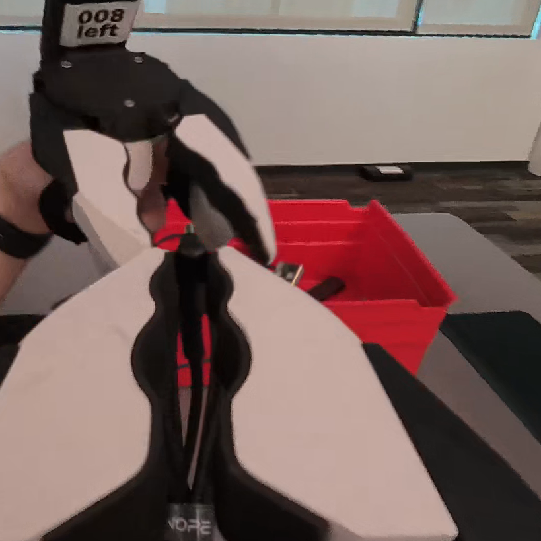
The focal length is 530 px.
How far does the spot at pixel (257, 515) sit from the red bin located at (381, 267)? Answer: 0.548 m
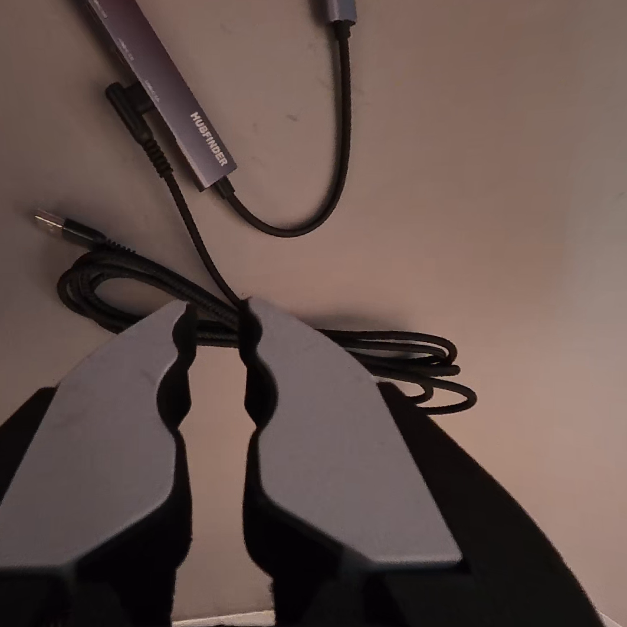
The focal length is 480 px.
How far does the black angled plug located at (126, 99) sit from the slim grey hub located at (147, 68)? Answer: 0.017 m
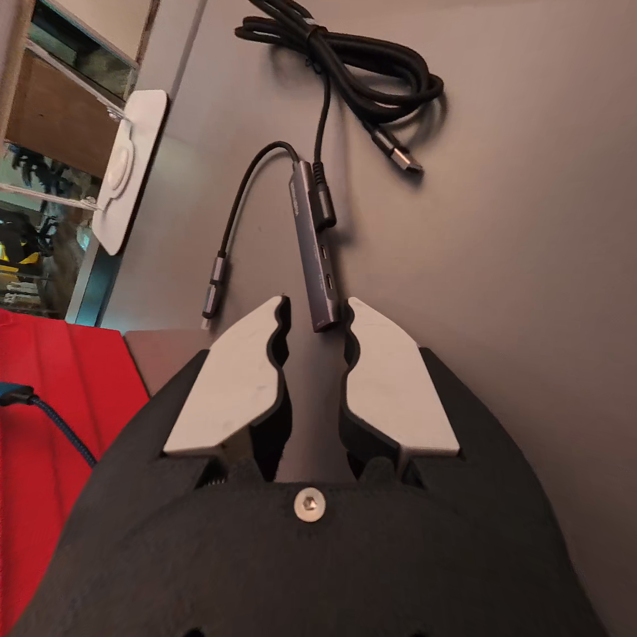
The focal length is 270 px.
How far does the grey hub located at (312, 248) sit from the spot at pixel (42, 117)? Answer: 2.737 m
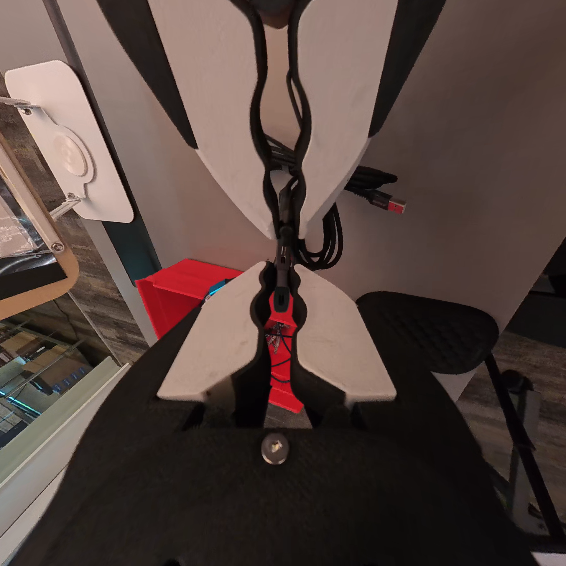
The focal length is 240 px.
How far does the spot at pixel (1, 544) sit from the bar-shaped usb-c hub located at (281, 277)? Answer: 3.751 m
